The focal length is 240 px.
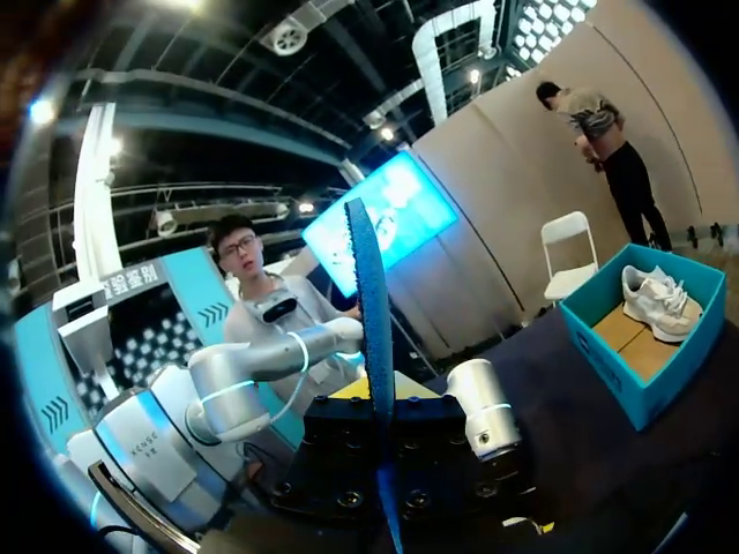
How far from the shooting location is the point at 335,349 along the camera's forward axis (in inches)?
24.59

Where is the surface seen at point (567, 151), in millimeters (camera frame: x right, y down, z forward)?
(1421, -1035, 1300)

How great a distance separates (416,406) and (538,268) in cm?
203.7

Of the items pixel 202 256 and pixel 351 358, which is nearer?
pixel 351 358

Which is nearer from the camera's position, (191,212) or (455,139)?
(455,139)

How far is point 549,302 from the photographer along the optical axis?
5.722 ft

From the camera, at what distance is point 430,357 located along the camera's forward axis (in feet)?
7.574

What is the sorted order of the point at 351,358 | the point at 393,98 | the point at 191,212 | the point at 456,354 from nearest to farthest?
the point at 351,358 → the point at 456,354 → the point at 191,212 → the point at 393,98

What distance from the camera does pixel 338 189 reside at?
6604mm

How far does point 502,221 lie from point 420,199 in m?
0.669

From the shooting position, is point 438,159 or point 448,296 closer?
point 438,159

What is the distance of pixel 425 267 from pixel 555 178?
1340mm

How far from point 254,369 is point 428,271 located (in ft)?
5.777

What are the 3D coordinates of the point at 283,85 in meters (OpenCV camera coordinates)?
(-1.890, -3.637, 3.062)

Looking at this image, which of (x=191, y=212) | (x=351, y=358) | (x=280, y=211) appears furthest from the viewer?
(x=280, y=211)

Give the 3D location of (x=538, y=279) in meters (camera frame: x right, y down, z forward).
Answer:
(1.253, -0.031, 1.725)

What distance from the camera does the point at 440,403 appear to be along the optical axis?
8.2cm

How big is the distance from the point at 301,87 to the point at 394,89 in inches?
87.18

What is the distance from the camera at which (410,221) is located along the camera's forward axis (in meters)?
1.687

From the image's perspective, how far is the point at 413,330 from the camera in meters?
2.286

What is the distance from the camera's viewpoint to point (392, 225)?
171.4 centimetres

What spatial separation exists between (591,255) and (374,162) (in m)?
6.421

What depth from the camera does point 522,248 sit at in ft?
5.581
